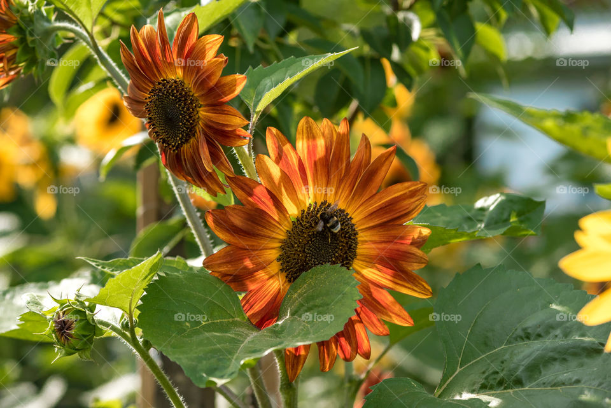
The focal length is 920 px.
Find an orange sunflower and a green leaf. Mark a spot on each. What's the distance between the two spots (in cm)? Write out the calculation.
Orange sunflower: at (309, 243), depth ≈ 48.4 cm
Green leaf: at (228, 324), depth ≈ 45.2 cm
Difference in the image plane ≈ 5.5 cm
Depth difference = 48.4 - 45.2 = 3.2 cm
Straight-line distance = √(difference in the image plane² + depth difference²) = √(5.5² + 3.2²) = 6.4 cm
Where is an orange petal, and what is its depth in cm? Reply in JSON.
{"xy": [314, 157], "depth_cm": 47.3}
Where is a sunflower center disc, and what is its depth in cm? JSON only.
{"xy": [317, 241], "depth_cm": 48.2}
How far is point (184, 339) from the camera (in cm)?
42.6
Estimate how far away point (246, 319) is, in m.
0.468
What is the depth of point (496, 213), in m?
0.545
